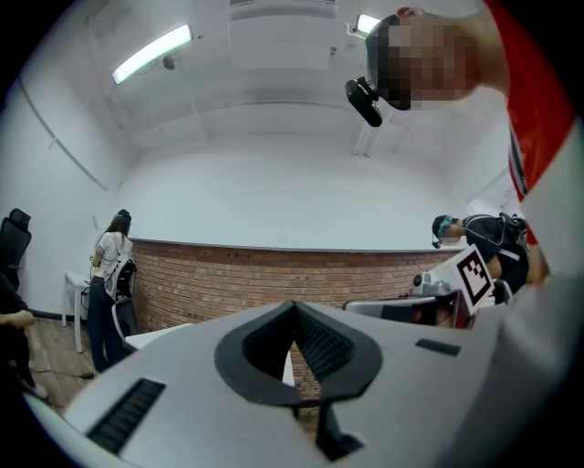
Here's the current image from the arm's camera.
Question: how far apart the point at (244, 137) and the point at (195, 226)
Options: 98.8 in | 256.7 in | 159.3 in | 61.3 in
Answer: 61.3 in

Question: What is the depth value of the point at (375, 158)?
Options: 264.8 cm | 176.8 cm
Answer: 176.8 cm

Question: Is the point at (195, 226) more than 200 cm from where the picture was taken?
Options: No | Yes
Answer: No

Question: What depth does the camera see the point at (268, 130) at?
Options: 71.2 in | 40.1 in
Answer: 71.2 in

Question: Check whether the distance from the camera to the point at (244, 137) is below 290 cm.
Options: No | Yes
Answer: Yes

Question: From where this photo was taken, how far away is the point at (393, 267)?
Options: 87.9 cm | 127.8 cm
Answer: 127.8 cm

